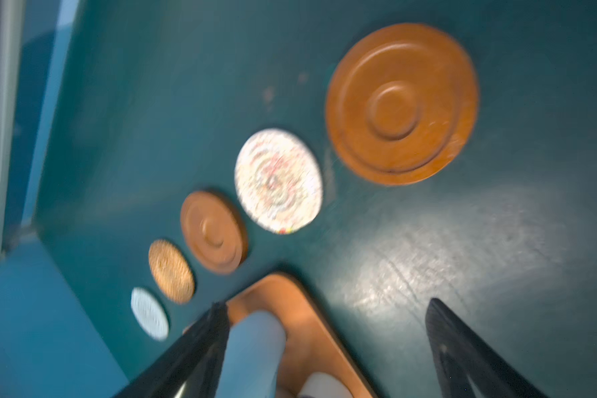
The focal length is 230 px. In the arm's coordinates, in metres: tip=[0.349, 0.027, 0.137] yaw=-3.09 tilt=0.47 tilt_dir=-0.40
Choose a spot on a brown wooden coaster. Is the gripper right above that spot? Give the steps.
Brown wooden coaster: pixel (401, 105)
Going straight down, the gripper lands at: (378, 208)
Gap right in the image ~ 0.013 m
Gap up in the image ~ 0.083 m
Image right, in the arm's axes = (cos(yaw), sin(yaw)) = (cos(-3.09), sin(-3.09)) = (-0.999, -0.052)
Image up, in the arm's axes = (-sin(yaw), cos(yaw)) = (0.052, -0.999)
Move = gap right * image right + gap up * image up = 0.013 * (-0.999, -0.052) + 0.083 * (0.052, -0.999) = (-0.009, -0.084) m
Target = tip + move = (0.349, 0.027) + (-0.009, -0.084) = (0.340, -0.057) m
Distance to move = sqrt((-0.009)**2 + (-0.084)**2) = 0.084 m
Lined up (within 0.02 m)? 0.084 >= 0.02, so no
